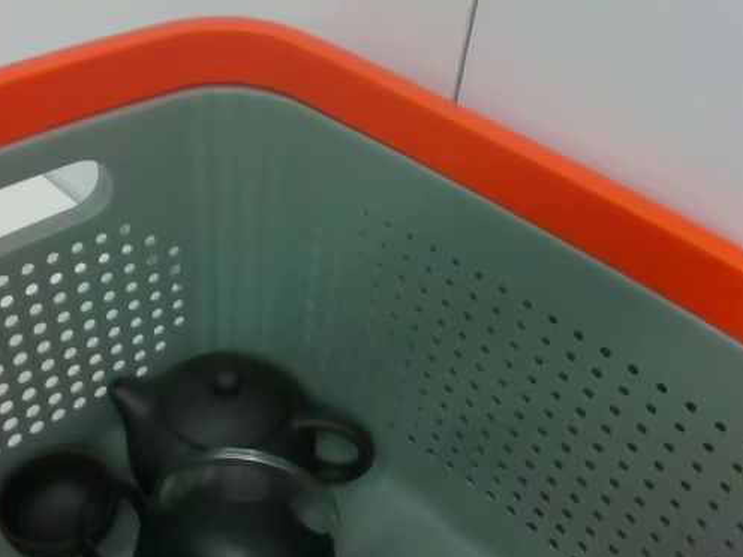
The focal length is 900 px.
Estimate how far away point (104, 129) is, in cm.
33.1
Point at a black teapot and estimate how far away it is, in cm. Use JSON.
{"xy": [235, 417], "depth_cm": 37.9}
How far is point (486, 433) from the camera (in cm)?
36.2
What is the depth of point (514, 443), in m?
0.354
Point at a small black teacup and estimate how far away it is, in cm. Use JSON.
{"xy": [57, 503], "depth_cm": 38.7}
